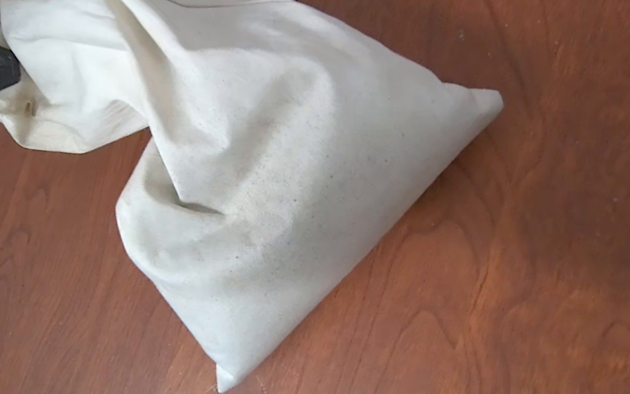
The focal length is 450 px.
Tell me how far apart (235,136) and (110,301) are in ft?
0.58

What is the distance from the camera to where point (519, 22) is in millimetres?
255

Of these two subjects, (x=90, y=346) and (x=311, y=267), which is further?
(x=90, y=346)

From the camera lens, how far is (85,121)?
206mm

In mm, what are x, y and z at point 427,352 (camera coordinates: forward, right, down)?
(233, 54, 72)

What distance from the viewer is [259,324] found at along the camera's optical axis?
202mm

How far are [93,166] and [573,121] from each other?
0.29m

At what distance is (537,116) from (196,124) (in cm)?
17.3

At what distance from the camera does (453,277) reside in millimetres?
238

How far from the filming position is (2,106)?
8.59 inches

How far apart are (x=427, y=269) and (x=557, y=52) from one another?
12.2cm

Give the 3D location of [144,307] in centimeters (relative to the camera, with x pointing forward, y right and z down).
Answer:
(27.6, -11.1, 6.7)

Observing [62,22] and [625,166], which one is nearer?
[62,22]

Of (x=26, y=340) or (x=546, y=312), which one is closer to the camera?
(x=546, y=312)

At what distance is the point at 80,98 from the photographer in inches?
7.82

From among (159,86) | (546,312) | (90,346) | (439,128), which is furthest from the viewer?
(90,346)

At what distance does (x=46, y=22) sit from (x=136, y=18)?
52mm

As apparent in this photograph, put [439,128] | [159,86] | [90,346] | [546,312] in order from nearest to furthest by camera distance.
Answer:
[159,86] → [439,128] → [546,312] → [90,346]

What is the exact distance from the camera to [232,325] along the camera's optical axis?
0.20 meters

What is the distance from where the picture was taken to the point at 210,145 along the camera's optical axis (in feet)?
0.56

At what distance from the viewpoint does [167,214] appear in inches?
6.77

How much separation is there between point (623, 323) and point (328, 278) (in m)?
0.13

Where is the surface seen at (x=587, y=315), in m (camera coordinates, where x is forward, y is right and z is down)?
(0.221, 0.121, 0.050)
